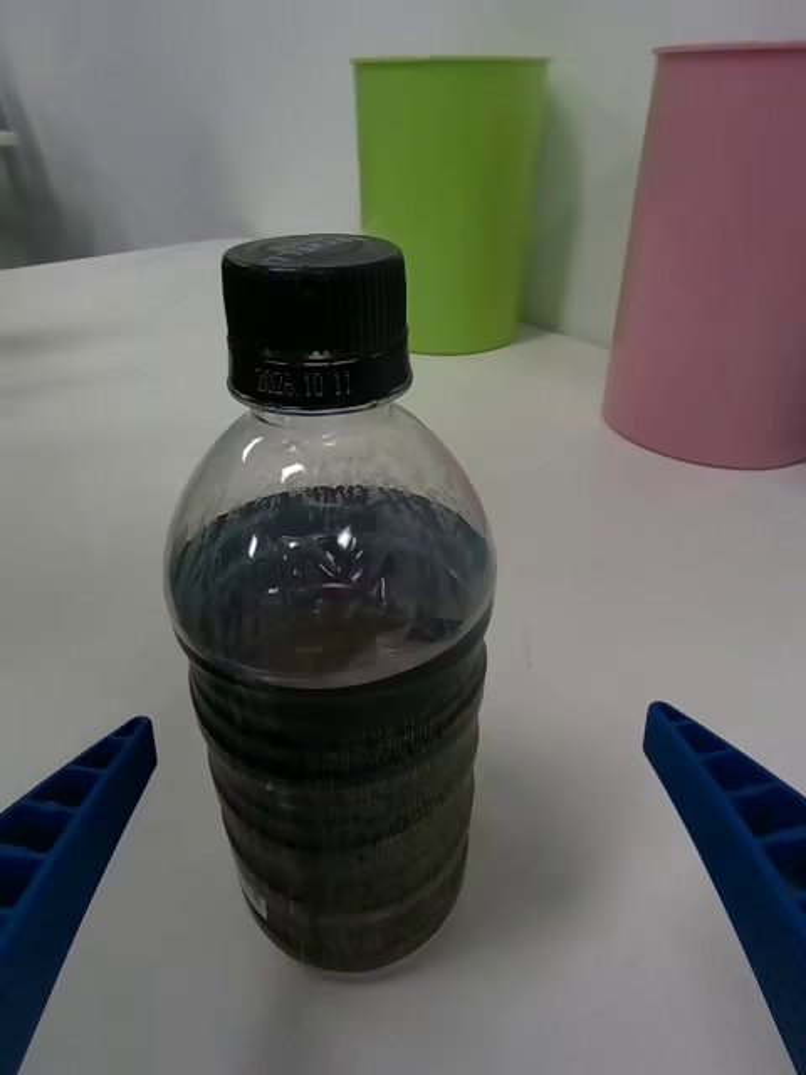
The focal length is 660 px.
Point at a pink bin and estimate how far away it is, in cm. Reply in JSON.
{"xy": [714, 252], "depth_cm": 36.5}
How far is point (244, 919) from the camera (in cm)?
19.4
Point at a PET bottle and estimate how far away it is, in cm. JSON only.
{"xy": [328, 674], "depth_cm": 11.4}
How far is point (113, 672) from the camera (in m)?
0.276
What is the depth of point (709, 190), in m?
0.352
